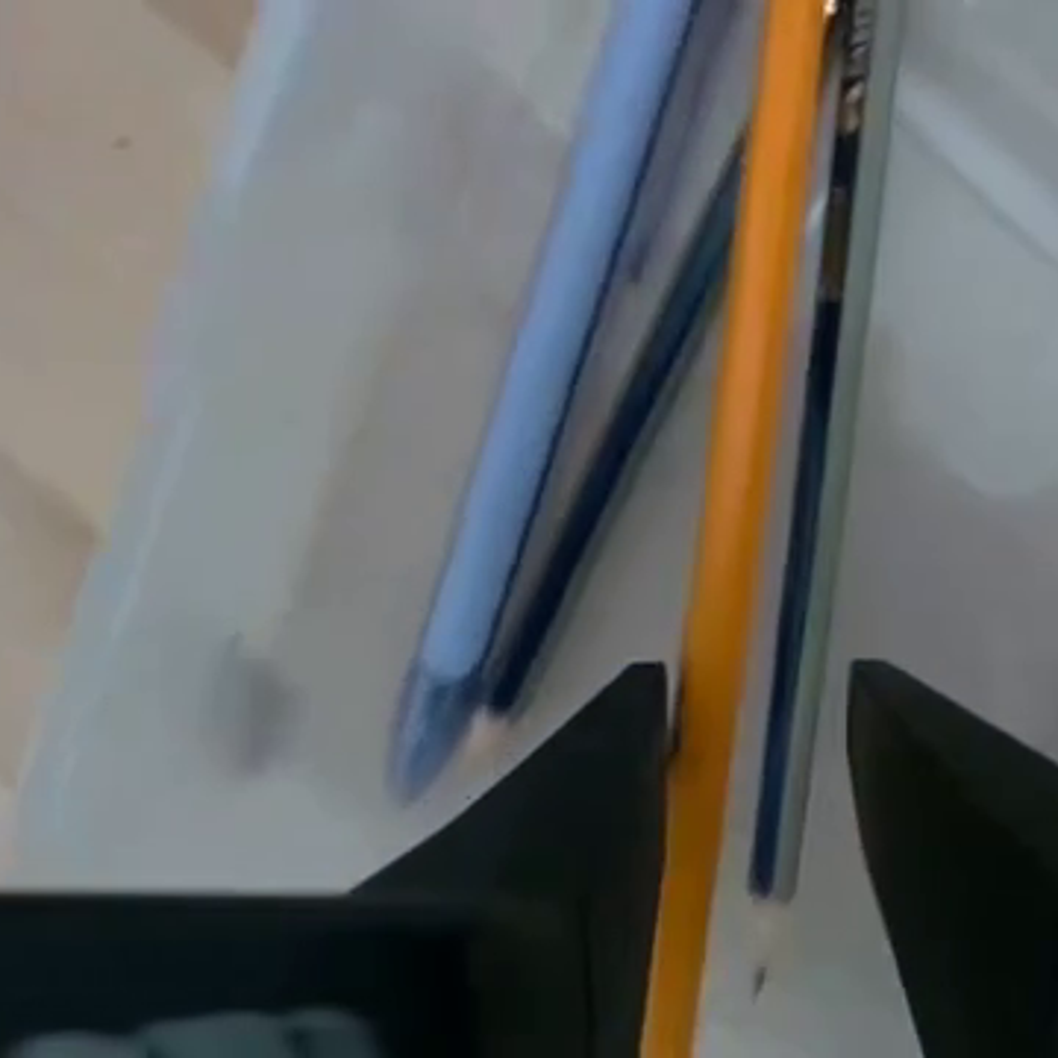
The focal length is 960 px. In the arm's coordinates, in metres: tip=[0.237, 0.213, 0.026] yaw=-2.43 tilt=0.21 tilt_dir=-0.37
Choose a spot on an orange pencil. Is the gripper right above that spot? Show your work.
Orange pencil: pixel (721, 612)
Going straight down, the gripper lands at: (754, 695)
Error right in the picture ≈ -0.004 m
Error up in the picture ≈ 0.009 m
Picture right, in the arm's axes = (cos(yaw), sin(yaw)) = (cos(-2.43), sin(-2.43)) = (-0.757, -0.653)
Picture up, in the arm's axes = (-sin(yaw), cos(yaw)) = (0.653, -0.757)
Move = error right * picture right + error up * picture up = -0.004 * (-0.757, -0.653) + 0.009 * (0.653, -0.757) = (0.009, -0.004) m
New position = tip + move = (0.237, 0.213) + (0.009, -0.004) = (0.246, 0.209) m
Distance to move = sqrt(0.009^2 + (-0.004)^2) = 0.010 m
Lined up (within 0.02 m)? 0.010 < 0.02, so yes
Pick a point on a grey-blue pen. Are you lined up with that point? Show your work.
Grey-blue pen: pixel (636, 60)
Going straight down, the gripper lands at: (754, 695)
Error right in the picture ≈ -0.017 m
Error up in the picture ≈ 0.077 m
Picture right, in the arm's axes = (cos(yaw), sin(yaw)) = (cos(-2.43), sin(-2.43)) = (-0.757, -0.653)
Picture up, in the arm's axes = (-sin(yaw), cos(yaw)) = (0.653, -0.757)
Move = error right * picture right + error up * picture up = -0.017 * (-0.757, -0.653) + 0.077 * (0.653, -0.757) = (0.063, -0.047) m
New position = tip + move = (0.237, 0.213) + (0.063, -0.047) = (0.300, 0.166) m
Distance to move = sqrt(0.063^2 + (-0.047)^2) = 0.079 m
Lined up (within 0.02 m)? 0.079 >= 0.02, so no
